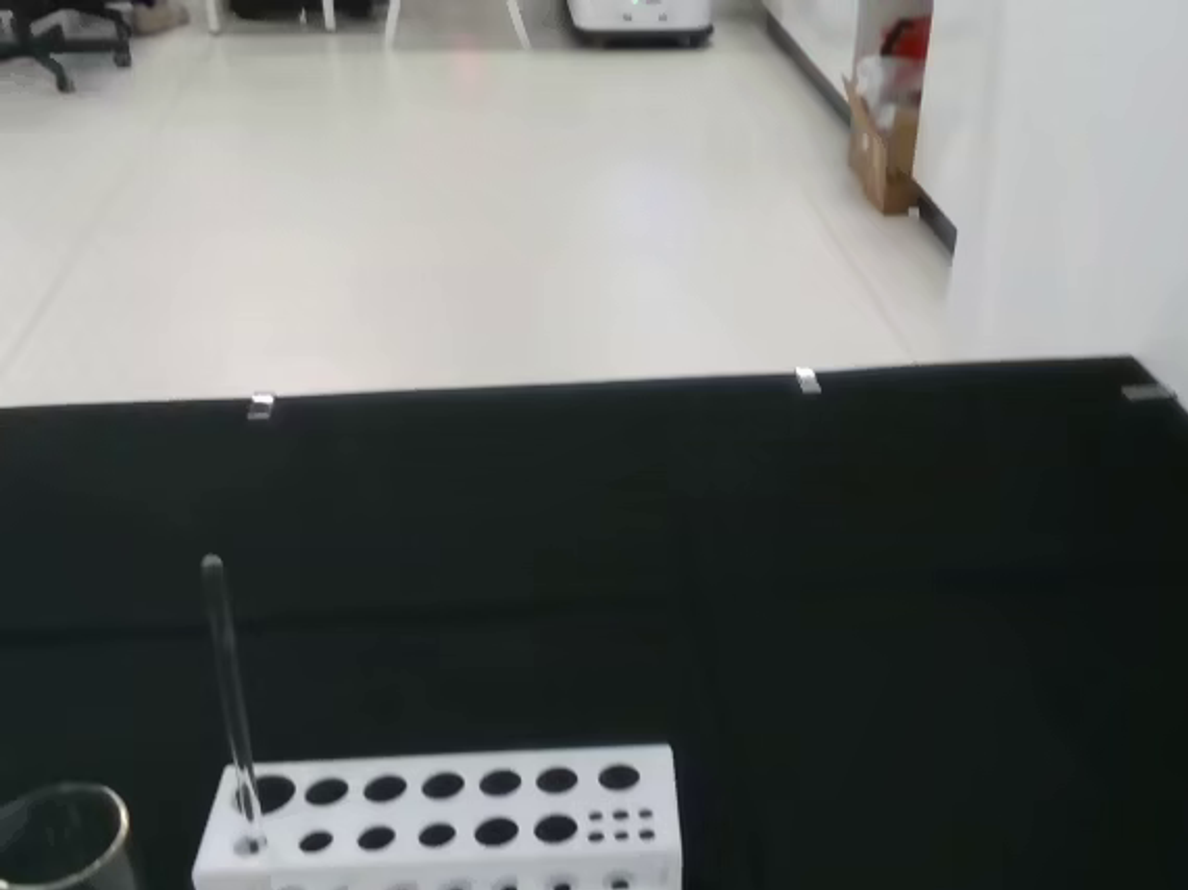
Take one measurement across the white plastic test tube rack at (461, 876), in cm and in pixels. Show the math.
Physical size ≈ 22.6 cm
Edge pixels: (194, 879), (680, 872)
Size in pixels = √((680 - 194)² + (879 - 872)²) = 486 px
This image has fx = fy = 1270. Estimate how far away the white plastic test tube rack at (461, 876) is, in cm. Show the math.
Distance = focal length × physical size / size in pixels = 1270 × 22.6 / 486 = 59.1 cm
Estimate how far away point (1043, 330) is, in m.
1.500
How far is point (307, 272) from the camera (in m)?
3.286
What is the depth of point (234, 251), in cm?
337.7
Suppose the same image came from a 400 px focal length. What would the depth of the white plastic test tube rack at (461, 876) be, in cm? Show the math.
Distance = focal length × physical size / size in pixels = 400 × 22.6 / 486 = 18.6 cm
